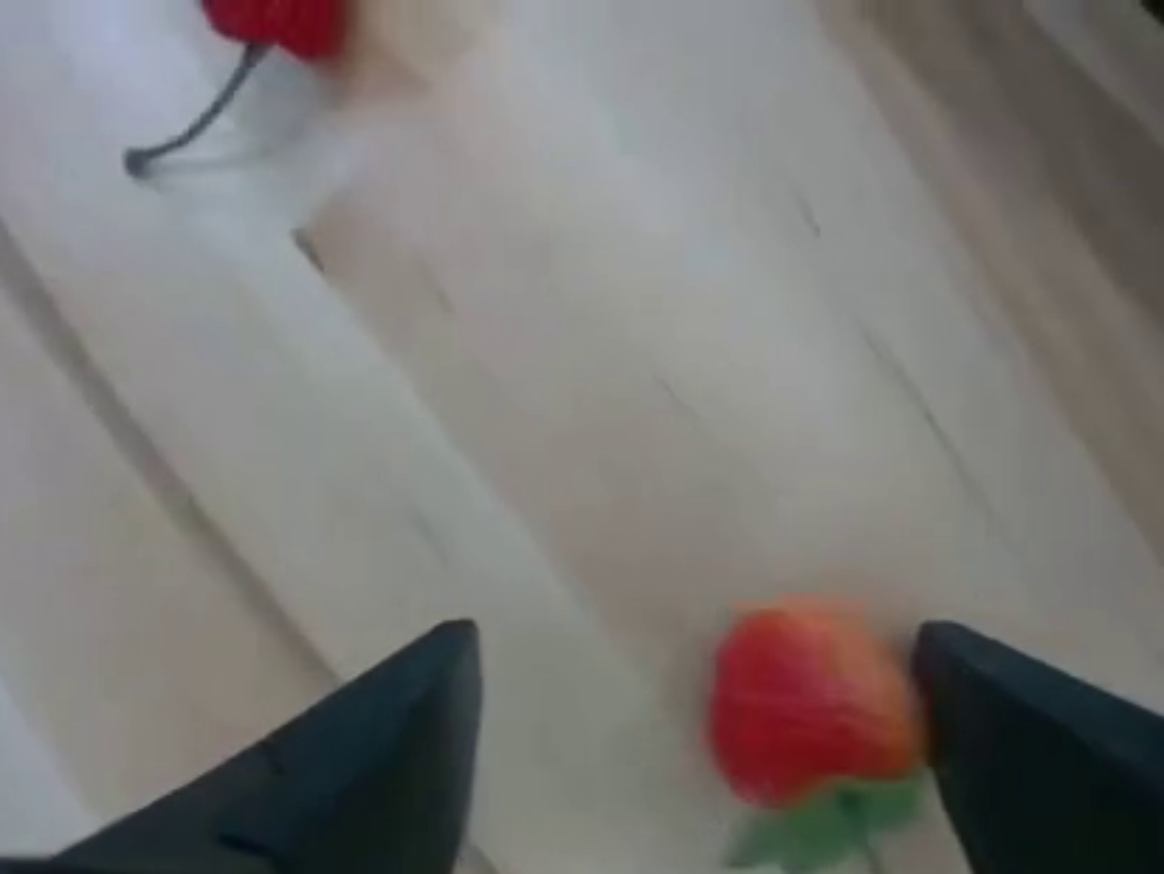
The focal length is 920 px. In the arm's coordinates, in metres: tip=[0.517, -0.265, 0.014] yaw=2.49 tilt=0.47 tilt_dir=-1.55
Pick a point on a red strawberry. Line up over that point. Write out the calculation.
Red strawberry: at (818, 723)
Where the gripper would land: (725, 657)
Error right in the image ≈ 0.011 m
Error up in the image ≈ -0.006 m
Image right, in the arm's axes = (cos(yaw), sin(yaw)) = (cos(2.49), sin(2.49)) = (-0.795, 0.606)
Image up, in the arm's axes = (-sin(yaw), cos(yaw)) = (-0.606, -0.795)
Move = error right × image right + error up × image up = 0.011 × (-0.795, 0.606) + (-0.006) × (-0.606, -0.795) = (-0.005, 0.011) m
Target = tip + move = (0.517, -0.265) + (-0.005, 0.011) = (0.512, -0.254) m
Distance to move = √((-0.005)² + 0.011²) = 0.012 m
Already lined up (within 0.02 m)? 0.012 < 0.02, so yes
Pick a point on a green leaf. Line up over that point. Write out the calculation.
Green leaf: at (804, 835)
Where the gripper would land: (725, 657)
Error right in the image ≈ 0.007 m
Error up in the image ≈ -0.025 m
Image right, in the arm's axes = (cos(yaw), sin(yaw)) = (cos(2.49), sin(2.49)) = (-0.795, 0.606)
Image up, in the arm's axes = (-sin(yaw), cos(yaw)) = (-0.606, -0.795)
Move = error right × image right + error up × image up = 0.007 × (-0.795, 0.606) + (-0.025) × (-0.606, -0.795) = (0.010, 0.024) m
Target = tip + move = (0.517, -0.265) + (0.010, 0.024) = (0.527, -0.241) m
Distance to move = √(0.010² + 0.024²) = 0.026 m
Already lined up (within 0.02 m)? 0.026 ≥ 0.02, so no
